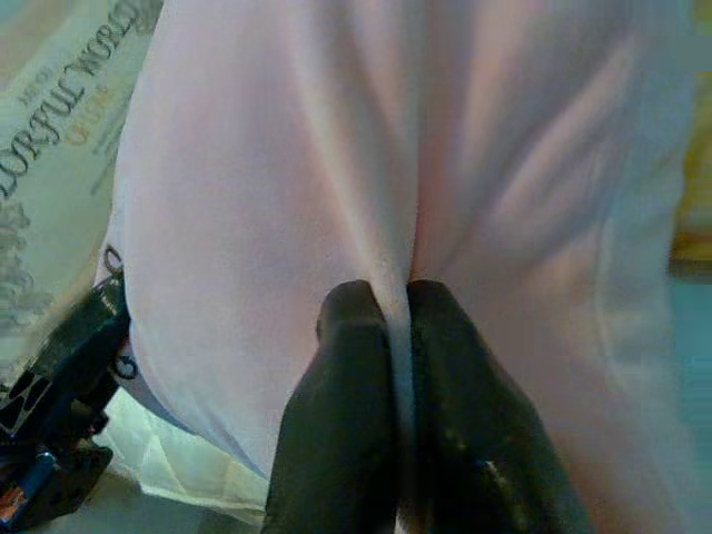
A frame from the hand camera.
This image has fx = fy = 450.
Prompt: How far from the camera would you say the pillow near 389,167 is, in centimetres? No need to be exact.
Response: Approximately 9 cm.

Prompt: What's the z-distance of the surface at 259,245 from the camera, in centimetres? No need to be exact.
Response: Approximately 11 cm.

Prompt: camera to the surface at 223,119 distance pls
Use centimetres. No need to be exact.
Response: Approximately 11 cm.

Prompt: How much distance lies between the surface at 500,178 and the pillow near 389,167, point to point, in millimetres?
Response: Approximately 28 mm.

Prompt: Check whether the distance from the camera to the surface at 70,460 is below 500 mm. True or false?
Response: True.

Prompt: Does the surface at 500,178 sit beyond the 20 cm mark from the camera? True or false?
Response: False.

